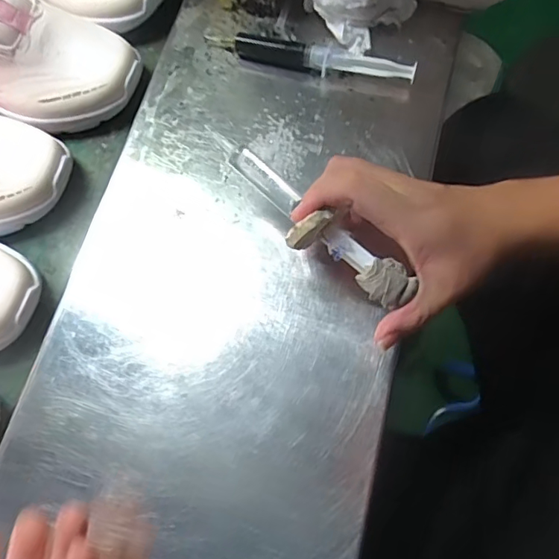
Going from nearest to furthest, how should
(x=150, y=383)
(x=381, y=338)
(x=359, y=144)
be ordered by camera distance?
(x=381, y=338) → (x=150, y=383) → (x=359, y=144)

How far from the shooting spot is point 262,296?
0.35m

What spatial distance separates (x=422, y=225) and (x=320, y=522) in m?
0.19

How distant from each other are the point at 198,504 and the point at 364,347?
14.3 cm

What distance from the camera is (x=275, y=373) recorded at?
0.34m

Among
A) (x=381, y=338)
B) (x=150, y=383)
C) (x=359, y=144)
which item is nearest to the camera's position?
(x=381, y=338)

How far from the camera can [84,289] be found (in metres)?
0.36

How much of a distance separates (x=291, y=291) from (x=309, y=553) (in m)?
0.16

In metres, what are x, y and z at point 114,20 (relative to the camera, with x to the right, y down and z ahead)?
(-0.143, -0.225, 0.439)

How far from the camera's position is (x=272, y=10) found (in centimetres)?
42.0

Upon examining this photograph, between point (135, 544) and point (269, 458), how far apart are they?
3.70 inches

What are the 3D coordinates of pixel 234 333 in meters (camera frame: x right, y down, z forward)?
(-0.031, 0.037, 0.344)

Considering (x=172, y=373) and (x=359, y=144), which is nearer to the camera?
(x=172, y=373)

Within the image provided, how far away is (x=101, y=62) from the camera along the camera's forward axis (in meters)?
0.40

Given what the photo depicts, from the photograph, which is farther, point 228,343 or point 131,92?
point 131,92

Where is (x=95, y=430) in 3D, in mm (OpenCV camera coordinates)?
(-119, 98, 327)

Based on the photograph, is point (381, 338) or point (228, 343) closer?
point (381, 338)

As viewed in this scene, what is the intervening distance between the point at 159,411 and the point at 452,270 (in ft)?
0.67

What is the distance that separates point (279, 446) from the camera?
321 mm

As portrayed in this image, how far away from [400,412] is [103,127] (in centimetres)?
77.6

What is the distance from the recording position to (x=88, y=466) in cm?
32.0

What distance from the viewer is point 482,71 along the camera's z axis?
3.089 feet

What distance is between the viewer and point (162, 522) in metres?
0.31
